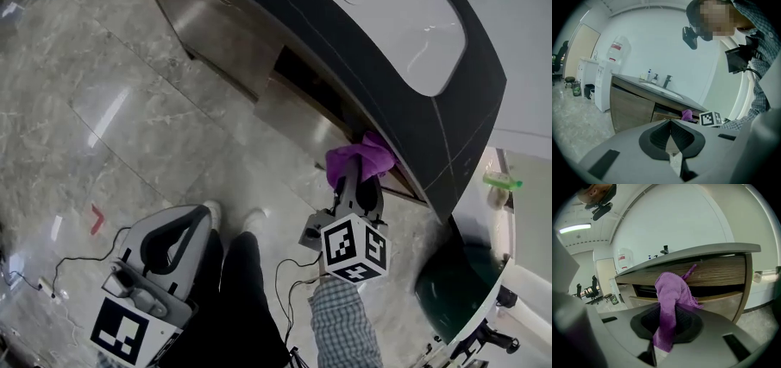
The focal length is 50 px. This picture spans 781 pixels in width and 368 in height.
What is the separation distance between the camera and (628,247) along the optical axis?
3.249ft

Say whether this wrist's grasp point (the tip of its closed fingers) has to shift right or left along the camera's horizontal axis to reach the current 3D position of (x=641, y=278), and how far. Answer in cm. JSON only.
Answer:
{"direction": "left", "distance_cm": 7.6}

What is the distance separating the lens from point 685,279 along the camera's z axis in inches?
4.35

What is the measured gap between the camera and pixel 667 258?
0.334 feet

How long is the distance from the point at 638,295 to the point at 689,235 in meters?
0.65

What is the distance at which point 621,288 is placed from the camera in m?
0.36

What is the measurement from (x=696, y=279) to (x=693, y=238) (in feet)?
1.78

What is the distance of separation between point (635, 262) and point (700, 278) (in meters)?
1.12

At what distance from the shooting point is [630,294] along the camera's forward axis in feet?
0.93

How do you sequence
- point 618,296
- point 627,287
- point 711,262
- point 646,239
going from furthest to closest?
point 618,296
point 646,239
point 627,287
point 711,262

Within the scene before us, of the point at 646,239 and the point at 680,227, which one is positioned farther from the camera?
the point at 646,239

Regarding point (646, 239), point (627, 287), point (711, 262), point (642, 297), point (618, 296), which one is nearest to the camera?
point (711, 262)

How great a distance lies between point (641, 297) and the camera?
0.566 feet

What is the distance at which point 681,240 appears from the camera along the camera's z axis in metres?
0.49

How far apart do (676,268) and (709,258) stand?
0.06 m

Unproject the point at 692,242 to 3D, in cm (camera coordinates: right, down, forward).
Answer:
(25.0, -32.5, 44.3)

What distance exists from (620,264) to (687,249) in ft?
4.23

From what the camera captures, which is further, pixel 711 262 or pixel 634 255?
pixel 634 255

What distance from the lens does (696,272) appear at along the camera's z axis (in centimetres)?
8.4

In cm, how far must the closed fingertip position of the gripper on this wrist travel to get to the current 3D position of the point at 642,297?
10.0

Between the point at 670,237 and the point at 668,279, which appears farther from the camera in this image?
the point at 670,237

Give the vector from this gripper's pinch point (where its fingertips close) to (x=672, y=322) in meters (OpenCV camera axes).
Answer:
(0.017, 0.022, -0.033)

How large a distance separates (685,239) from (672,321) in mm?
619

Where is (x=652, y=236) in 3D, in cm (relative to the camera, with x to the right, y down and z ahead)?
(-19.4, -54.4, 63.0)

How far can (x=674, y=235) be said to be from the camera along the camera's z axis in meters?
0.51

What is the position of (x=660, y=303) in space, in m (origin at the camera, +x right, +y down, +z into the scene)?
(-0.011, 0.048, 0.092)

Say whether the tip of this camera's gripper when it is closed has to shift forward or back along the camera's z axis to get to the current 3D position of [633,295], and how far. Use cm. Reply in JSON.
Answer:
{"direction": "forward", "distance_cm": 15.9}
